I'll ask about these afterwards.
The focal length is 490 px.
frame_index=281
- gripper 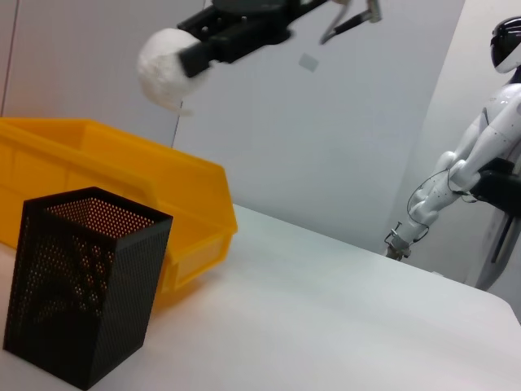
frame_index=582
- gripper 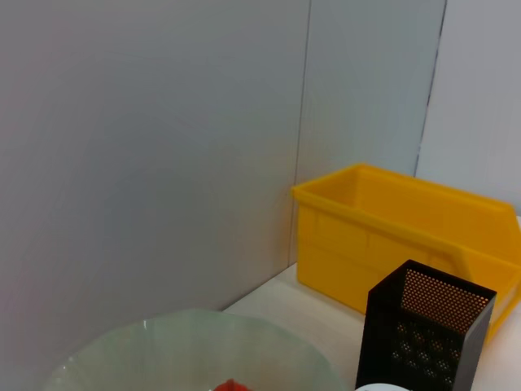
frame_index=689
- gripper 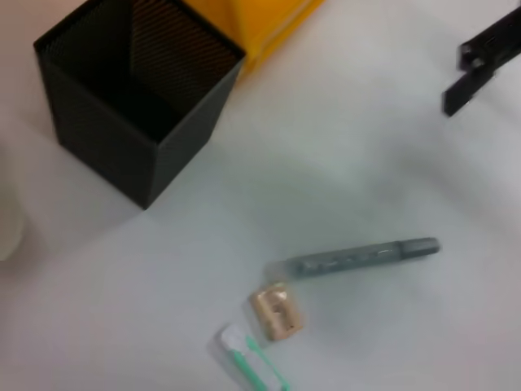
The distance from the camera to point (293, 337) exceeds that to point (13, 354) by 0.04 meters.
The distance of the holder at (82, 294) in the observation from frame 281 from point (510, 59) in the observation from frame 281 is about 1.93 meters.
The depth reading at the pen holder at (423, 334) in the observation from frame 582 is 0.35 meters.
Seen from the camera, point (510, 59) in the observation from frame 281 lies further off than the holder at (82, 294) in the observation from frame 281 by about 1.52 meters.
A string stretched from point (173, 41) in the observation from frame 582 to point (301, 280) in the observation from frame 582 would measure 0.31 meters.
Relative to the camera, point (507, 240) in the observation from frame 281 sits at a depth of 1.86 meters.
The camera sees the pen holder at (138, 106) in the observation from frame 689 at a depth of 0.34 meters.
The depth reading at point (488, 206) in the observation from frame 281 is 2.37 meters.
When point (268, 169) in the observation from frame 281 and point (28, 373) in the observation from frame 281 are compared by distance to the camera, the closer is point (28, 373) in the observation from frame 281.
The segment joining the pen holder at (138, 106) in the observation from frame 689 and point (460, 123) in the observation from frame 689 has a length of 0.26 meters.
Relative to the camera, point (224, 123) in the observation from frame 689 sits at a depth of 0.36 meters.
